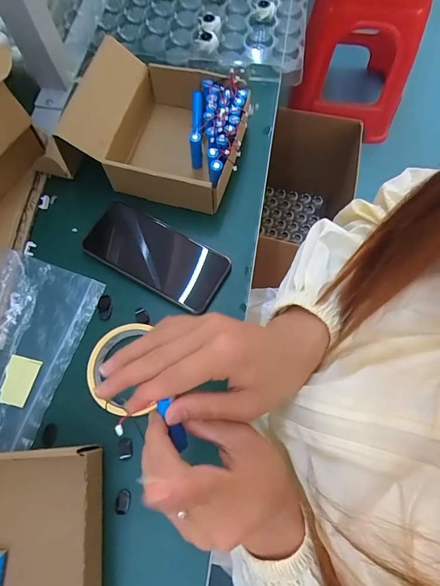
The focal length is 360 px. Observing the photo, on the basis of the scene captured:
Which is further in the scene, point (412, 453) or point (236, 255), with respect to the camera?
point (236, 255)

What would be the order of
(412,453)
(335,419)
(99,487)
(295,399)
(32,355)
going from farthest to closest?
(32,355)
(99,487)
(295,399)
(335,419)
(412,453)

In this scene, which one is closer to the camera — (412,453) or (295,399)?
(412,453)

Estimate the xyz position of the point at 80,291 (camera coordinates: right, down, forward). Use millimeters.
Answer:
(-160, -2, 411)

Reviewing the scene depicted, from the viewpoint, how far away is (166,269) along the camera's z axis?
1.055 meters

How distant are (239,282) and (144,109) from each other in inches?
10.68

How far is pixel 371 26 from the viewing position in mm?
1092

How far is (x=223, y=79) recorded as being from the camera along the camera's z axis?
0.447 m

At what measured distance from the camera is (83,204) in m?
0.453

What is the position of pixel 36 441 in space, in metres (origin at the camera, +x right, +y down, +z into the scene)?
(-0.184, 0.148, 0.358)

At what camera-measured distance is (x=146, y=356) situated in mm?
240

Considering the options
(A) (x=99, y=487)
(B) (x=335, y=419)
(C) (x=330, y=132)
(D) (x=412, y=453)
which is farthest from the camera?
(C) (x=330, y=132)

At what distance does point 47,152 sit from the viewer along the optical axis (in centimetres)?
46.9

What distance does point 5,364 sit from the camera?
0.387m

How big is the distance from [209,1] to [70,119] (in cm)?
35.5

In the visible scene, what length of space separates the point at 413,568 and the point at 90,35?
2.297 ft

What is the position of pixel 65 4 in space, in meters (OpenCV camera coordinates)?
(-0.244, -0.453, 0.564)

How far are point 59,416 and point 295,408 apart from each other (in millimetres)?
255

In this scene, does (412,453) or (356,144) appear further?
(356,144)

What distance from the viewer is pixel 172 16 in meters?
0.565

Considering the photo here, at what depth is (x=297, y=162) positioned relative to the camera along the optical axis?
3.473 feet

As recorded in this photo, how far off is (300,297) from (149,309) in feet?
0.614

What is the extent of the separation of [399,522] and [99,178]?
455 mm
